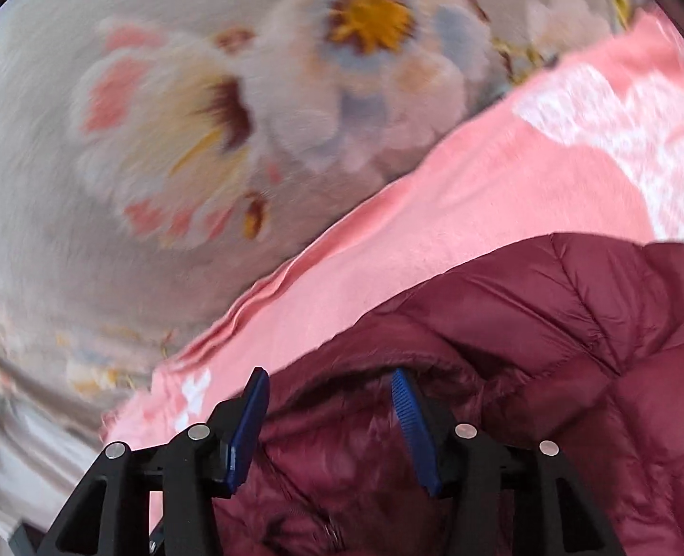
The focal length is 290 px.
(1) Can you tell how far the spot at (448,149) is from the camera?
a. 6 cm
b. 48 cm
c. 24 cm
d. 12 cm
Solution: c
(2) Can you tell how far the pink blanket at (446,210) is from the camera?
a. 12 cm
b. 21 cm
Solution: b
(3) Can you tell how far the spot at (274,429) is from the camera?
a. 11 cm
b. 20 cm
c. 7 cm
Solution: b
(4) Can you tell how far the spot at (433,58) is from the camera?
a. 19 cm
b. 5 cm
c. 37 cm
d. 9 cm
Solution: a
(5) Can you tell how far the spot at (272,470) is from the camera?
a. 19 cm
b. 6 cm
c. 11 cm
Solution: a
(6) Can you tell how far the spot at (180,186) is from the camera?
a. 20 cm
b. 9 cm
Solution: a
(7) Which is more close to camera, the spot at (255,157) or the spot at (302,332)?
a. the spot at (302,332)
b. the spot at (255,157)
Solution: b
